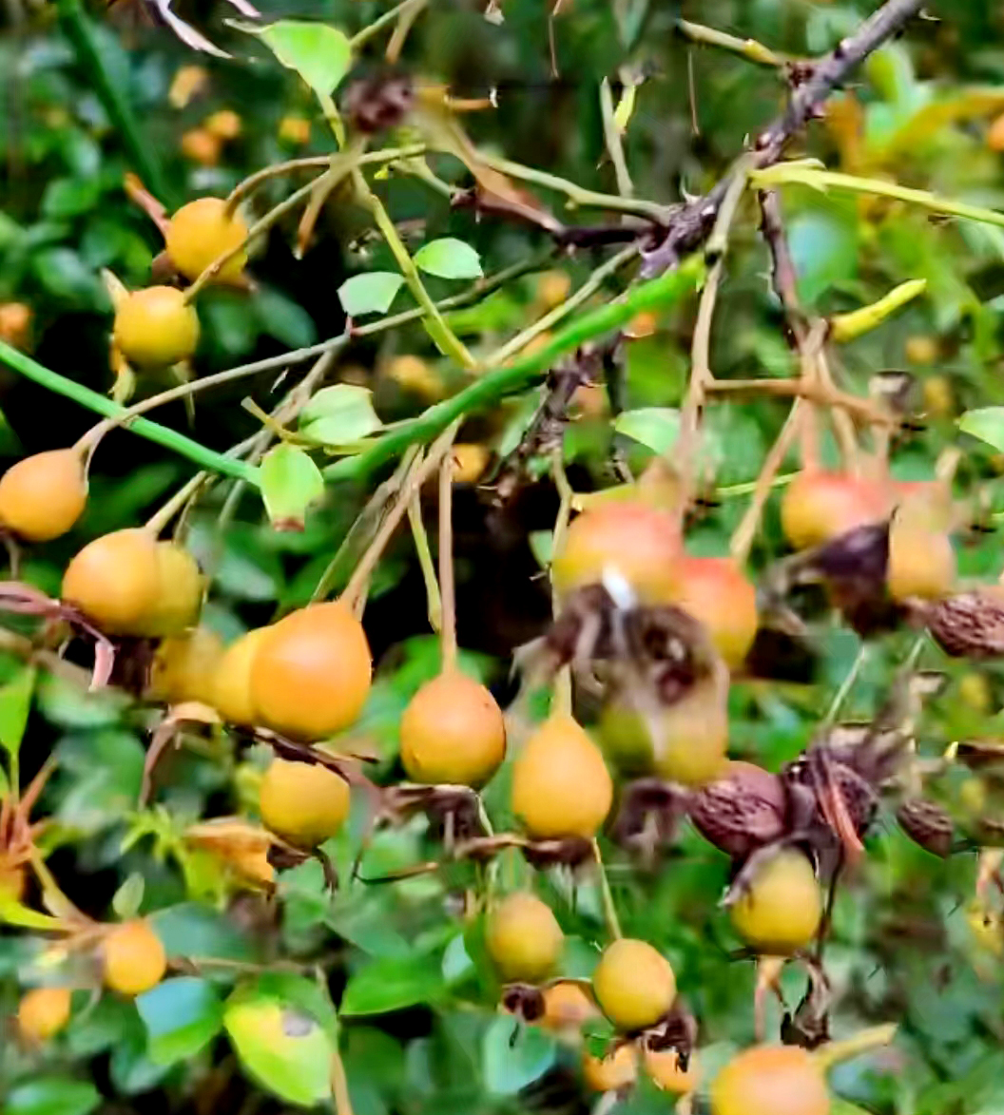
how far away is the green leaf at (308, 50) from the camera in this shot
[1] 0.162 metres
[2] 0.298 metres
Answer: 2
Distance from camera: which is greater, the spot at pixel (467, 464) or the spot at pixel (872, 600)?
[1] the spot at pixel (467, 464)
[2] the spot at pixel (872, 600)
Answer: 1
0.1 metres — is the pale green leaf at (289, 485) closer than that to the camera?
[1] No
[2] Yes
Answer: 1
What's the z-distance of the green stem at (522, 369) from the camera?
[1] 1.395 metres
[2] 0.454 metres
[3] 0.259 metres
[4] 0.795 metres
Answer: 3
